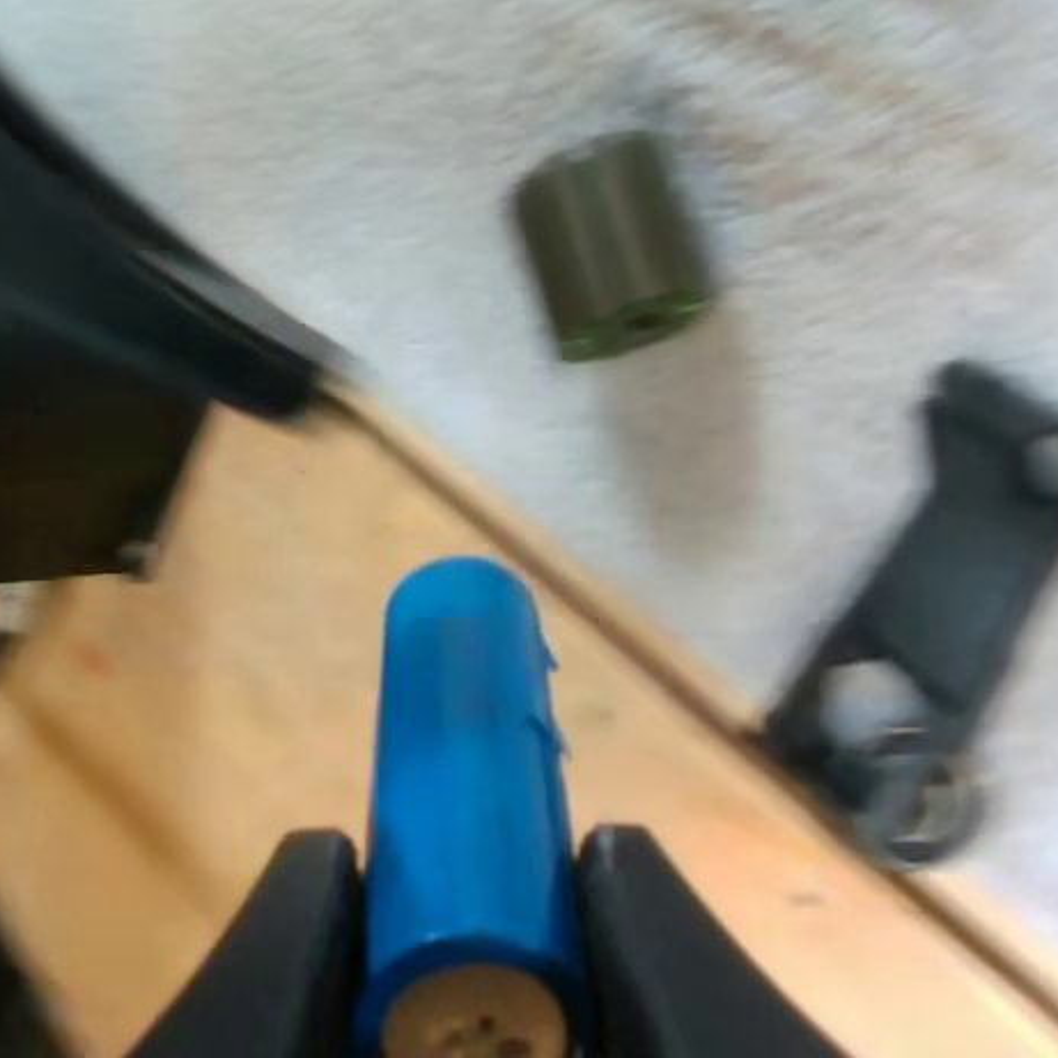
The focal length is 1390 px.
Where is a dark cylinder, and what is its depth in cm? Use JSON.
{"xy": [613, 242], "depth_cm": 31.5}
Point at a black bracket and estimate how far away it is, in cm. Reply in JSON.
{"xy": [942, 625], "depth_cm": 28.7}
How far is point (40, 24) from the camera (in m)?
0.522
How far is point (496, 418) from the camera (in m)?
0.380
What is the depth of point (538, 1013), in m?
0.090
